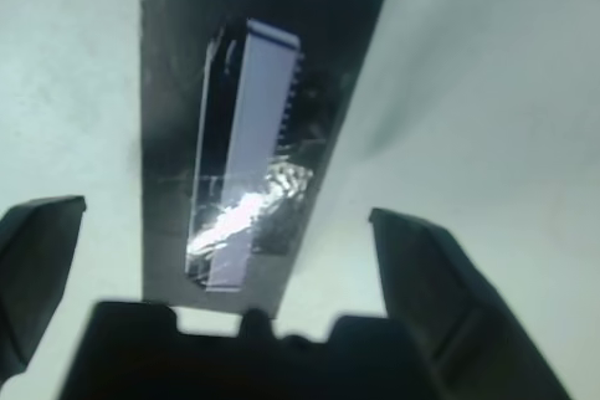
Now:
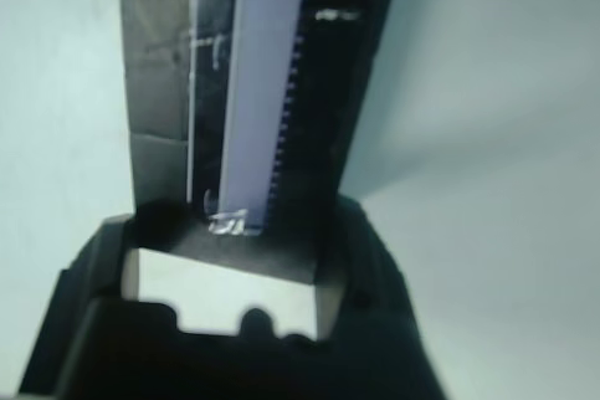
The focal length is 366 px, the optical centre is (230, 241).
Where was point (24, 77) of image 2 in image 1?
[2, 145]
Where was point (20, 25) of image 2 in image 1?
out of view
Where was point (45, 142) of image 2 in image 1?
[33, 192]
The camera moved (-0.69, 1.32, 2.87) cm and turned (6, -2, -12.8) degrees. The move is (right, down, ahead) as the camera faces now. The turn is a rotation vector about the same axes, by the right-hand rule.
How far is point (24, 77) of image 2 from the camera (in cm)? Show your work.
Match in image 1: (2, 145)
Lens distortion: small
Corrected for the turn = (2, 145) rotated by (-6, 2, 12.8) degrees = (47, 142)
Parallax in y = 142 - 77 = 65 px
Pixels from centre = 142 - 241 = -99 px
Depth = (focal length * move down - pixels from centre * move ahead) / parallax = (366 * 1.32 - (-99) * 2.87) / 65 = (483.12 - (-284.13)) / 65 = 767.25 / 65 = 11.8 cm
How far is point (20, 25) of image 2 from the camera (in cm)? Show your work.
Match in image 1: out of view, so can't triangulate
Depth ≈ 10.8 cm
